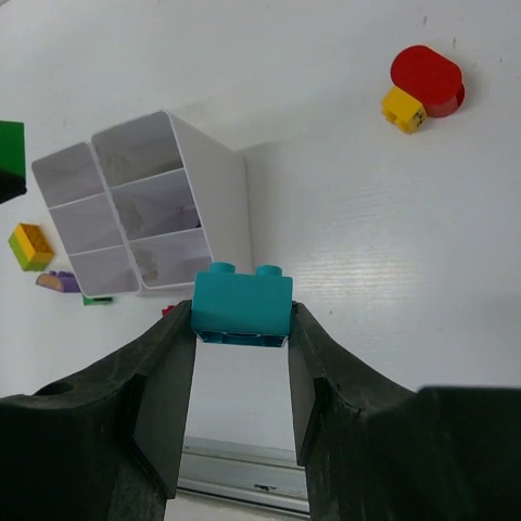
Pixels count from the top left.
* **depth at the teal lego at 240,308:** 134 mm
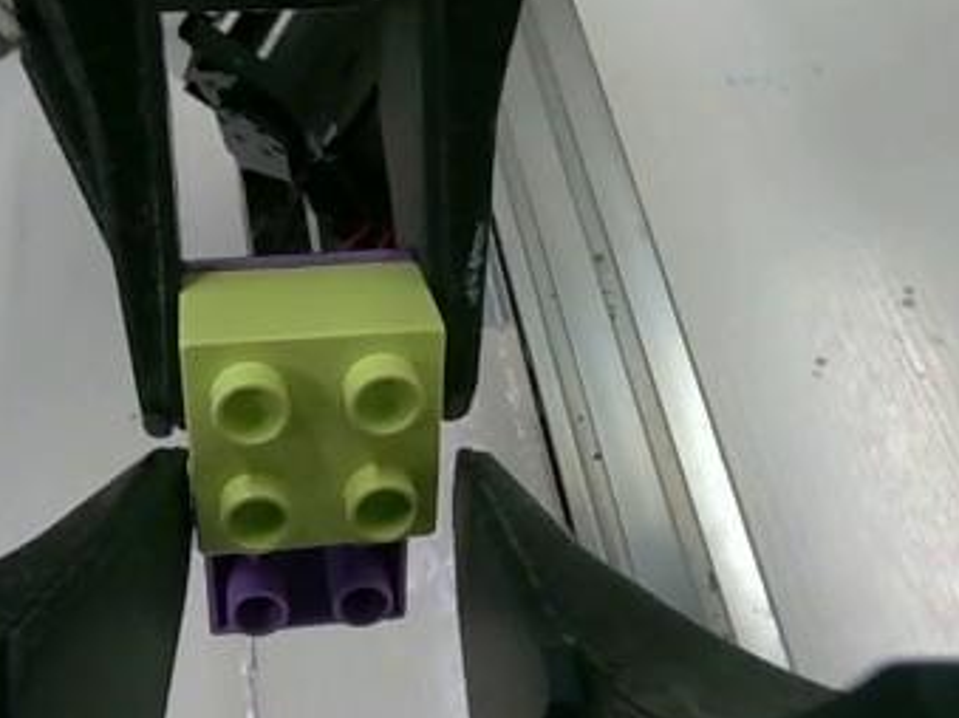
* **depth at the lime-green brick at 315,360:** 131 mm
